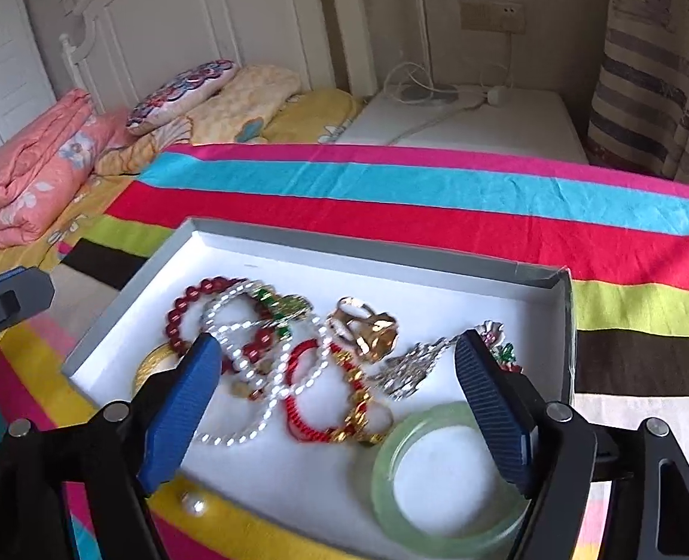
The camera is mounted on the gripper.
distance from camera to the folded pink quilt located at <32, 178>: 74.0 centimeters
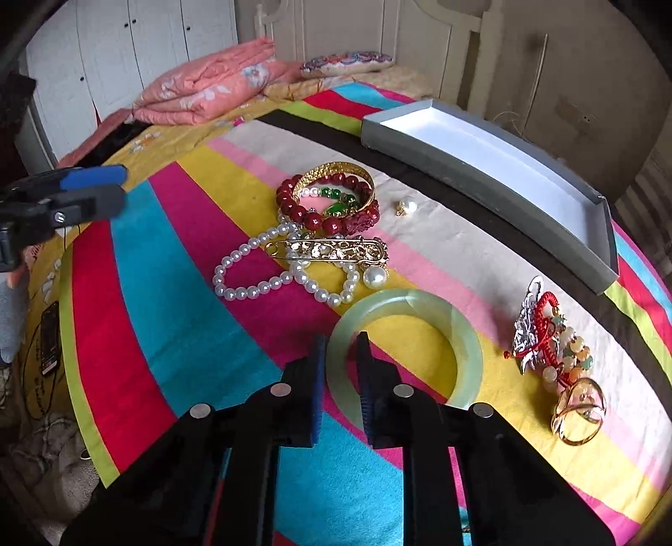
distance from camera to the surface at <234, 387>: 12.1 centimeters
